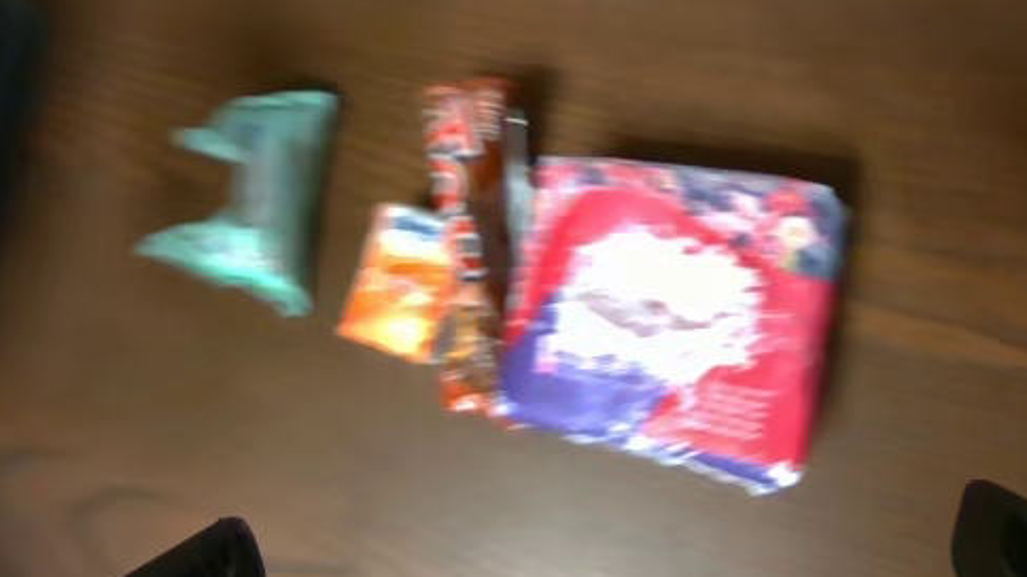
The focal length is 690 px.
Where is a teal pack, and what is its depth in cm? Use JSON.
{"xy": [245, 247], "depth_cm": 36.2}
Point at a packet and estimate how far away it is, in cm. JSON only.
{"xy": [669, 317], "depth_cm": 27.3}
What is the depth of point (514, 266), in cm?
33.8
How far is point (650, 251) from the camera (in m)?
0.277
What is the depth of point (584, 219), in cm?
28.7
